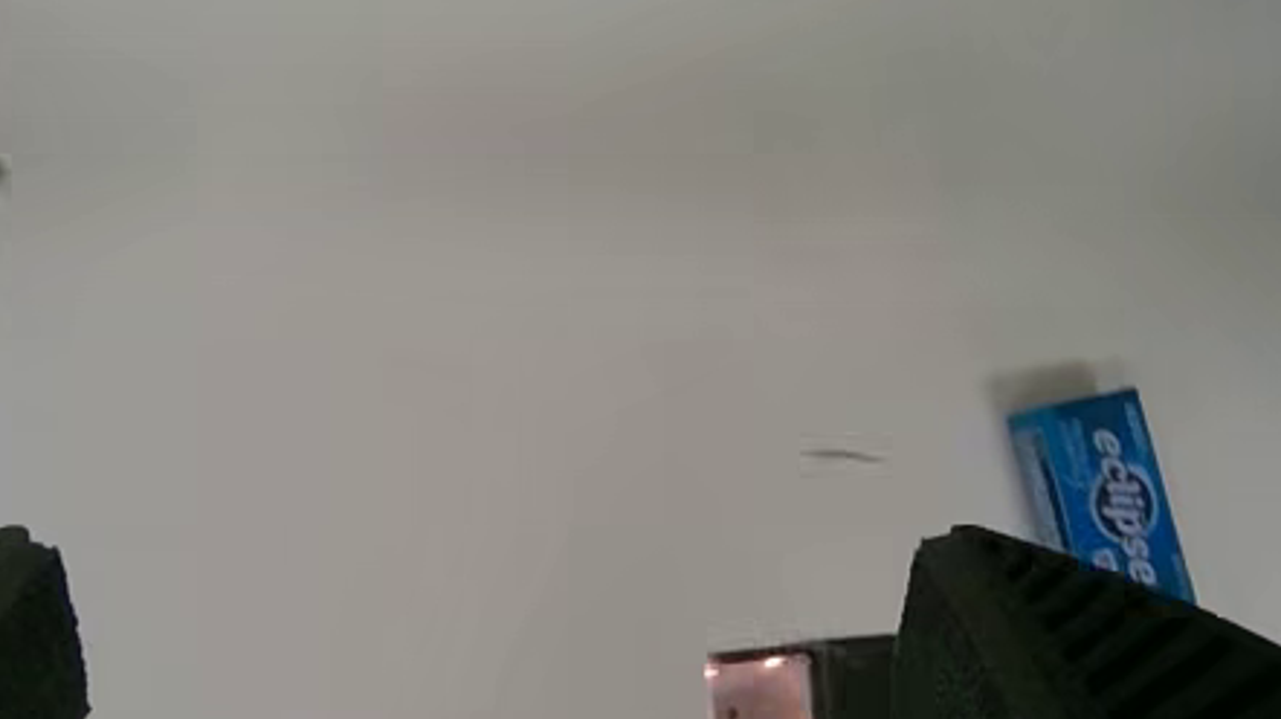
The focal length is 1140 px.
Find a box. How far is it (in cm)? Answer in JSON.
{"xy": [1108, 488], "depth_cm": 34.4}
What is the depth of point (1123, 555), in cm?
34.3
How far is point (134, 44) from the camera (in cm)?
31.5
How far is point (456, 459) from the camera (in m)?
0.322
